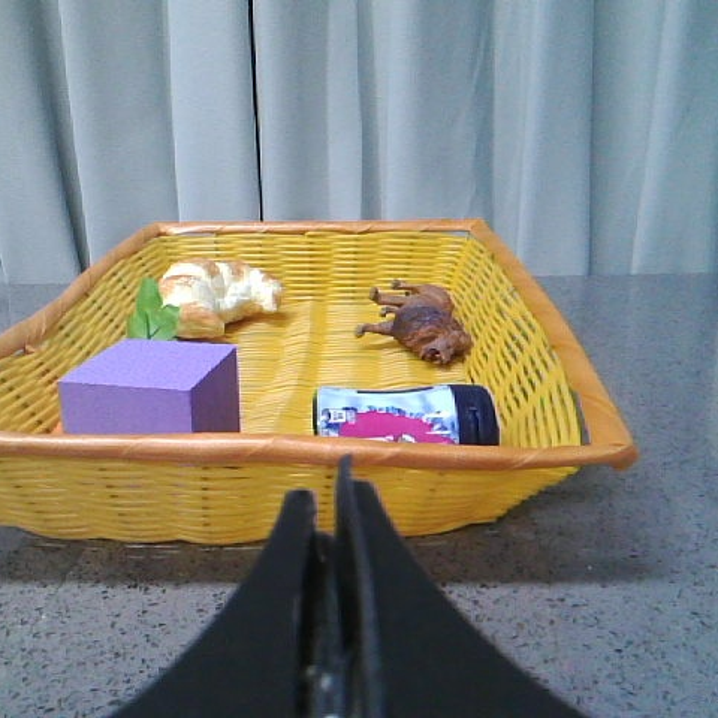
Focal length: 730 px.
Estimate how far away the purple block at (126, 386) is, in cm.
32.6
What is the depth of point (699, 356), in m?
0.523
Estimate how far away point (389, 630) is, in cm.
7.4
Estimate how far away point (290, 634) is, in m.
0.074
